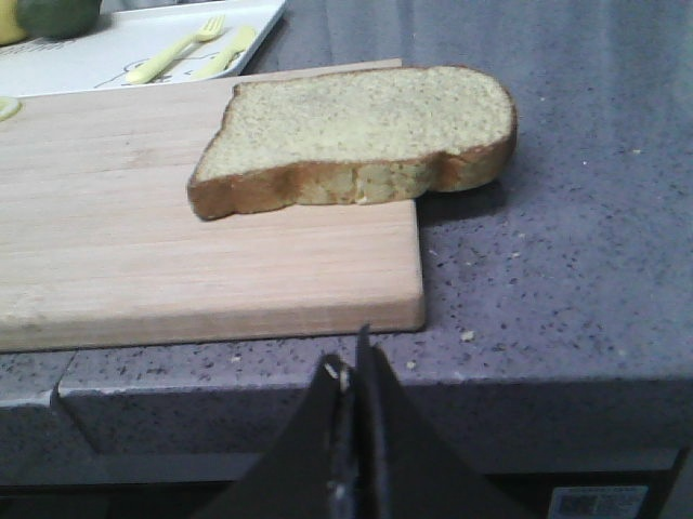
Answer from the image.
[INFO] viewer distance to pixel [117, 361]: 188mm.
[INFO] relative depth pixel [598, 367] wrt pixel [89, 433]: -25mm.
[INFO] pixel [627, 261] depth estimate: 200mm.
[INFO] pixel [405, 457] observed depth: 74mm.
